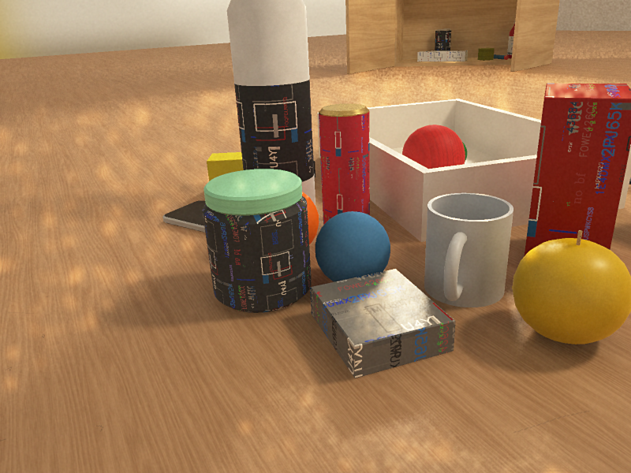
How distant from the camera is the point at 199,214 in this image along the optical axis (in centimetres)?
62.8

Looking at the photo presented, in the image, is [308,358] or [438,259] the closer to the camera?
[308,358]

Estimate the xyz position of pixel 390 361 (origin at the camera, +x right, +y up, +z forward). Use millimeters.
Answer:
(51, -85, 353)

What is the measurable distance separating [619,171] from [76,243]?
0.540m

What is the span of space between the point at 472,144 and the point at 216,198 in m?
0.600

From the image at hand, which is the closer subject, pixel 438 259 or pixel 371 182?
pixel 438 259

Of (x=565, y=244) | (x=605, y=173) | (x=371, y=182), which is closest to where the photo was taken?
(x=565, y=244)

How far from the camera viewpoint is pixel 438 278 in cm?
42.8

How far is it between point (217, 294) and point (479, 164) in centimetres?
29.6

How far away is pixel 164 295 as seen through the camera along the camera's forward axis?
46.6 centimetres

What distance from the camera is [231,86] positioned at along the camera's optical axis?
1.832m

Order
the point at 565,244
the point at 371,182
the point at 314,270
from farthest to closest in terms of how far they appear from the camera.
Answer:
the point at 371,182
the point at 314,270
the point at 565,244

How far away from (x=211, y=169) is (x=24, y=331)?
13.82 inches

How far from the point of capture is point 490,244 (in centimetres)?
40.2

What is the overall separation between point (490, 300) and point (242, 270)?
0.202m

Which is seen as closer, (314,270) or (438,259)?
(438,259)

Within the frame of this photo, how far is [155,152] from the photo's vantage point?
969 millimetres

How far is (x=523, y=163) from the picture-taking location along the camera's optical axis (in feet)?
1.787

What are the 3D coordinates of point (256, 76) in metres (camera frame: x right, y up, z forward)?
(-0.064, 0.175, 0.567)

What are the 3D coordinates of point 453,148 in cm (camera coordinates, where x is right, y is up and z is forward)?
(17.2, 10.9, 64.4)

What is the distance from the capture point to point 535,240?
45.5 centimetres

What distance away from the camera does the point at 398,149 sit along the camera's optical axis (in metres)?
0.896

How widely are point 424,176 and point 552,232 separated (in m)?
0.131
